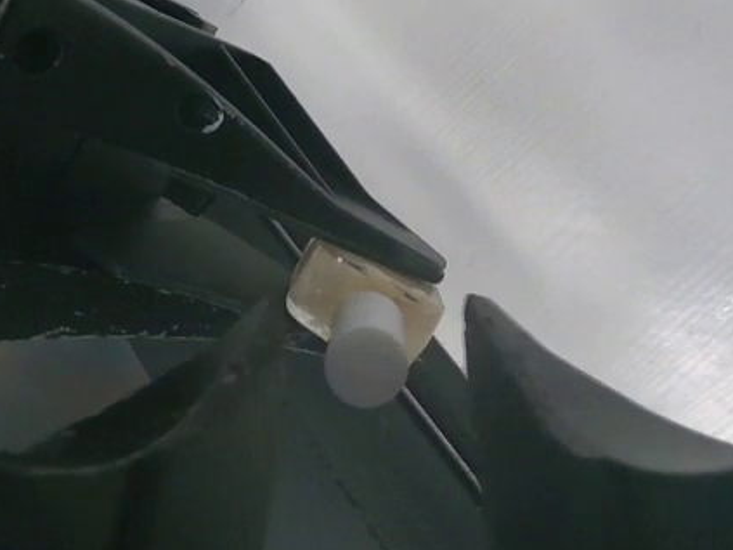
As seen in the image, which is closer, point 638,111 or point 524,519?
point 524,519

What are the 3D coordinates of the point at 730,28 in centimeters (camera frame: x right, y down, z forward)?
(18.2, -12.3, 32.4)

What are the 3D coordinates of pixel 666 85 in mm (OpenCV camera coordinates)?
(153, -96, 335)

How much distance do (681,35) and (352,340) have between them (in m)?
0.290

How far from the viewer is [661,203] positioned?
0.337 meters

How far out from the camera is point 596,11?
0.347 metres

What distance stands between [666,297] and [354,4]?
242 mm

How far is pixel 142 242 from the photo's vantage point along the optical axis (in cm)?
15.1

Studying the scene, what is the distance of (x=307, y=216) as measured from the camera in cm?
14.7

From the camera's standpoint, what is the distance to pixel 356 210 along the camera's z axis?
15.8 cm

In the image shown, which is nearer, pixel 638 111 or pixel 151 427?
pixel 151 427

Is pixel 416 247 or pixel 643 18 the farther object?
pixel 643 18

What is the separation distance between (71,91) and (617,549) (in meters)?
0.097

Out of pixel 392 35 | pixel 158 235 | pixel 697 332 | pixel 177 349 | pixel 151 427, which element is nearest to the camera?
pixel 151 427

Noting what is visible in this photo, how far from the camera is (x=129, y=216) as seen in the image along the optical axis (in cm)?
15.9

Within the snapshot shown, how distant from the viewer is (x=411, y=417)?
15.09 inches

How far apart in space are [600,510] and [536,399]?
0.028m

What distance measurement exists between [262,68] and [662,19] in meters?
0.247

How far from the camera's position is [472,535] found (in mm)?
370

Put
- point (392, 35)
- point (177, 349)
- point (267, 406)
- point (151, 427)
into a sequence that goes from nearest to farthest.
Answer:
point (151, 427)
point (267, 406)
point (392, 35)
point (177, 349)

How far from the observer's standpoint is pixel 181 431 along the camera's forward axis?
7.9 centimetres

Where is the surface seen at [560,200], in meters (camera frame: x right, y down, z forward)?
(0.103, -0.040, 0.355)

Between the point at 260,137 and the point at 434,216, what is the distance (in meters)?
0.253
